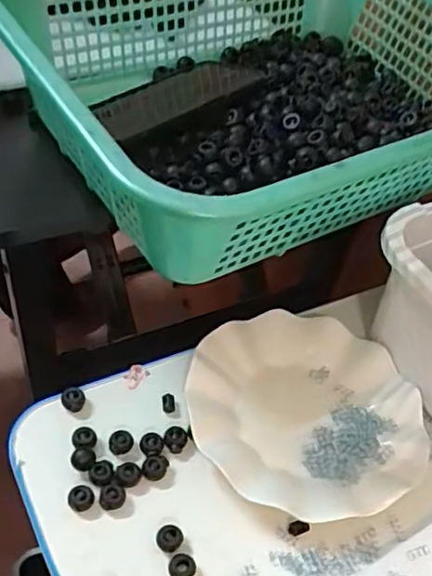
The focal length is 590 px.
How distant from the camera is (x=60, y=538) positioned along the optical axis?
37.8 centimetres

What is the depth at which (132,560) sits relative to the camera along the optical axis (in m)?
0.38

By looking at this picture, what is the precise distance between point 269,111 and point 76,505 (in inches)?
13.56

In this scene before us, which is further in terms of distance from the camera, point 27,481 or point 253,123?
point 253,123

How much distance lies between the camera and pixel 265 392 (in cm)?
47.8

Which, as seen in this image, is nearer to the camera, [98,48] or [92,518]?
[92,518]

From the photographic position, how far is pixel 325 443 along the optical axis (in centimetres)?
44.7

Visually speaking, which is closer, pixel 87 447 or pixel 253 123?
pixel 87 447

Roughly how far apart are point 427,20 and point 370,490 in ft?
1.40

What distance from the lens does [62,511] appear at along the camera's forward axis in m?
0.39

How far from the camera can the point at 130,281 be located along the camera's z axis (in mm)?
1412

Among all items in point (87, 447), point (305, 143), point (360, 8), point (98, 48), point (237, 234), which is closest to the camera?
point (237, 234)

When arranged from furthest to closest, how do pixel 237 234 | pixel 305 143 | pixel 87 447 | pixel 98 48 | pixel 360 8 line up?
pixel 360 8 → pixel 98 48 → pixel 305 143 → pixel 87 447 → pixel 237 234

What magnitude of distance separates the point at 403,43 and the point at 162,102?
0.24 metres

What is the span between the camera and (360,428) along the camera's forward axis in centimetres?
46.0

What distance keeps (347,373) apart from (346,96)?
9.34 inches

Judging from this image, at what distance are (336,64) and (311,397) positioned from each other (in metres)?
0.31

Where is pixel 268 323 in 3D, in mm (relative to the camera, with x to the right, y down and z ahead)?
(45, 33, 516)

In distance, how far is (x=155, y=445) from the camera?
423mm

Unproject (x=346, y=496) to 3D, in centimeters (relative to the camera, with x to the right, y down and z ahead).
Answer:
(9.2, 14.9, 40.8)

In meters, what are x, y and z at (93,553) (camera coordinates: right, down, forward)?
(-0.082, 0.178, 0.376)

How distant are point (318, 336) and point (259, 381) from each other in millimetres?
71

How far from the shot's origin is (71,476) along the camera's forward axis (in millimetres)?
404
